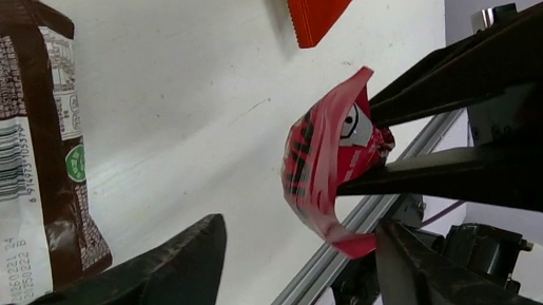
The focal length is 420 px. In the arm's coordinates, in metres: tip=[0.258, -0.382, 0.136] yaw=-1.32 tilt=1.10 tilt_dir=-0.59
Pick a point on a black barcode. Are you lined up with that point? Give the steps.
Black barcode: at (3, 170)
Going straight down, the gripper lands at: (119, 181)
Offset right in the picture ≈ -0.056 m
Offset up in the picture ≈ 0.019 m
Picture right, in the arm's axes = (cos(yaw), sin(yaw)) = (cos(-1.32), sin(-1.32)) = (0.248, -0.969)
Picture up, in the arm's axes = (-sin(yaw), cos(yaw)) = (0.969, 0.248)
Move = offset right * picture right + offset up * picture up = -0.056 * (0.248, -0.969) + 0.019 * (0.969, 0.248) = (0.005, 0.059) m
Target = tip + move = (0.258, -0.382) + (0.005, 0.059) = (0.263, -0.323) m
Length of the move = sqrt(0.005^2 + 0.059^2) = 0.059 m
Lined up (within 0.02 m)? 0.059 >= 0.02, so no
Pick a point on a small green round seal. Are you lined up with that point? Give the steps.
Small green round seal: at (76, 154)
Going straight down, the gripper lands at: (119, 181)
Offset right in the picture ≈ -0.028 m
Offset up in the picture ≈ 0.021 m
Picture right, in the arm's axes = (cos(yaw), sin(yaw)) = (cos(-1.32), sin(-1.32)) = (0.248, -0.969)
Picture up, in the arm's axes = (-sin(yaw), cos(yaw)) = (0.969, 0.248)
Move = offset right * picture right + offset up * picture up = -0.028 * (0.248, -0.969) + 0.021 * (0.969, 0.248) = (0.013, 0.032) m
Target = tip + move = (0.258, -0.382) + (0.013, 0.032) = (0.271, -0.350) m
Length of the move = sqrt(0.013^2 + 0.032^2) = 0.035 m
Lined up (within 0.02 m)? 0.035 >= 0.02, so no
